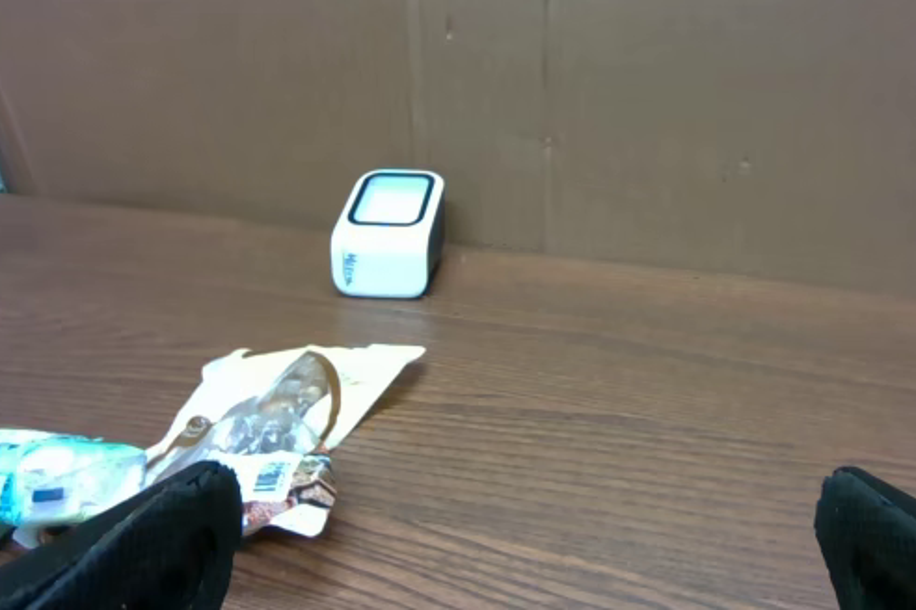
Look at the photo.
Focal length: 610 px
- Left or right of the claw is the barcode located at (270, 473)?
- left
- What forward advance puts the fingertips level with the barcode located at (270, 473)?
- 162 mm
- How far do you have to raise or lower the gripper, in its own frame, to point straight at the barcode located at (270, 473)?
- 148 mm down
